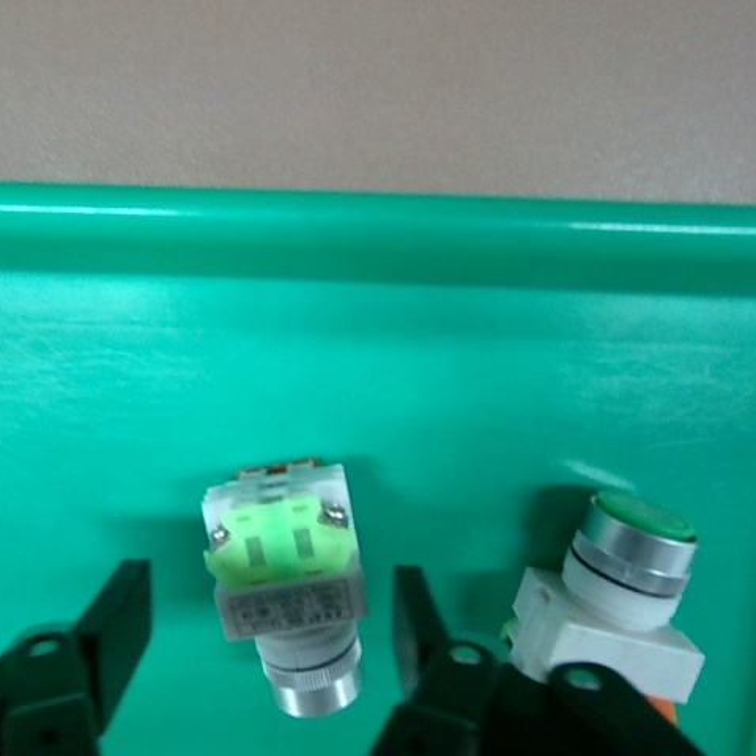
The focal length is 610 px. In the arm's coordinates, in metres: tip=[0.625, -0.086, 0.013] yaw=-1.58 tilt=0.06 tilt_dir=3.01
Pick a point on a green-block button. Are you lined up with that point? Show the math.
Green-block button: at (290, 592)
Where the gripper would land: (270, 615)
Offset right in the picture ≈ 0.006 m
Offset up in the picture ≈ 0.014 m
Picture right, in the arm's axes = (cos(yaw), sin(yaw)) = (cos(-1.58), sin(-1.58)) = (-0.009, -1.000)
Picture up, in the arm's axes = (-sin(yaw), cos(yaw)) = (1.000, -0.009)
Move = offset right × picture right + offset up × picture up = 0.006 × (-0.009, -1.000) + 0.014 × (1.000, -0.009) = (0.014, -0.006) m
Goal = tip + move = (0.625, -0.086) + (0.014, -0.006) = (0.639, -0.092) m
Length of the move = √(0.014² + (-0.006)²) = 0.015 m
Lined up (within 0.02 m)? 0.015 < 0.02, so yes
